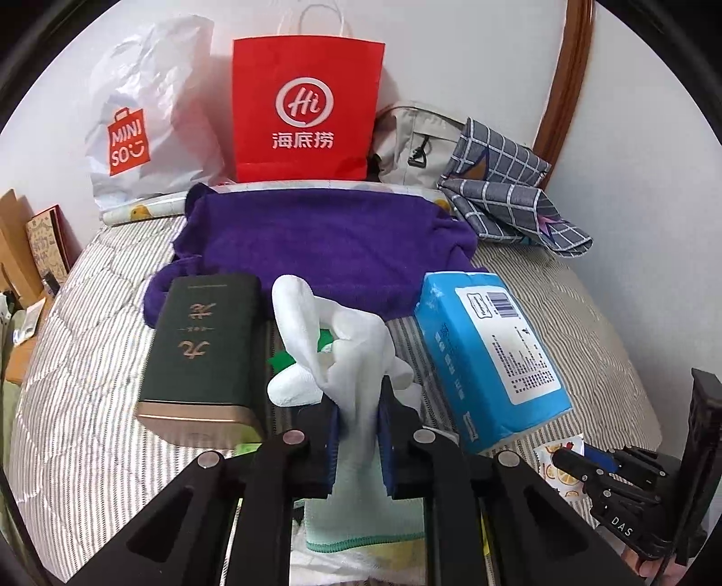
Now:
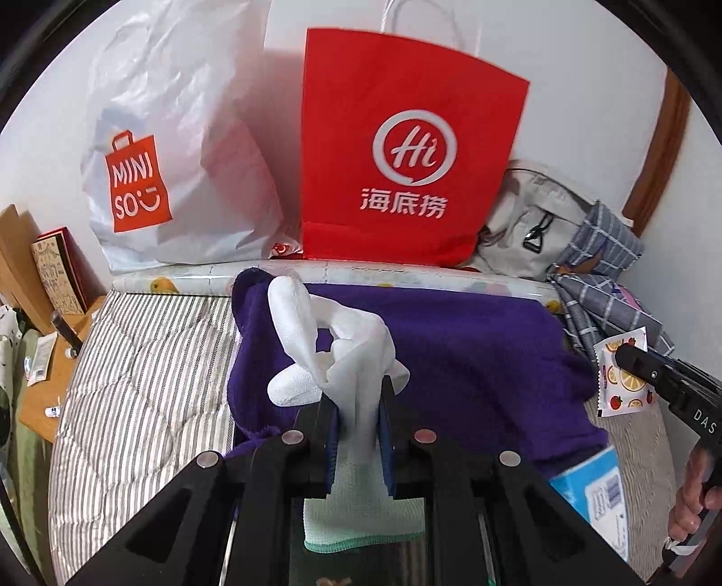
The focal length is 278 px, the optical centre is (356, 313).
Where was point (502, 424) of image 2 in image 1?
[380, 266]
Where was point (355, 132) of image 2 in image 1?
[264, 98]
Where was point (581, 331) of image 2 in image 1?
[466, 215]
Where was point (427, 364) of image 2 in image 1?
[316, 232]
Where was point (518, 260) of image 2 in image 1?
[409, 177]
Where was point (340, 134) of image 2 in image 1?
[255, 100]
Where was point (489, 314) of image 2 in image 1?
[372, 204]
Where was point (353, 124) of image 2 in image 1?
[263, 93]
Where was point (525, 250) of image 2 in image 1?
[411, 167]
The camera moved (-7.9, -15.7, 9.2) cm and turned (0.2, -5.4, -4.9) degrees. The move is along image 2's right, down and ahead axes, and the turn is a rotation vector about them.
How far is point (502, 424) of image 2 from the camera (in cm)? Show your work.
Same point in image 1: (380, 266)
Lens distortion: too large to triangulate
Depth ≈ 22.5 cm
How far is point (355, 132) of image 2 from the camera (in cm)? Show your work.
Same point in image 1: (264, 98)
Lens distortion: too large to triangulate
Depth ≈ 22.4 cm
